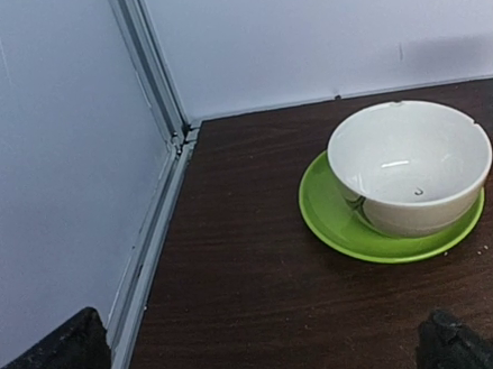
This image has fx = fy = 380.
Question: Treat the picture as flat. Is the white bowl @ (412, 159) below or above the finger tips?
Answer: The white bowl @ (412, 159) appears above the finger tips in the picture.

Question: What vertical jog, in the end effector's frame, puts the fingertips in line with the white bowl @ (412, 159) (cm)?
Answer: Go 4.8 cm down.

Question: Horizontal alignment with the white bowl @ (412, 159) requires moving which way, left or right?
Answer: That's right.

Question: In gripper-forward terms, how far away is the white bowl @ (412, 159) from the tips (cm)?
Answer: Something like 19.7 cm.

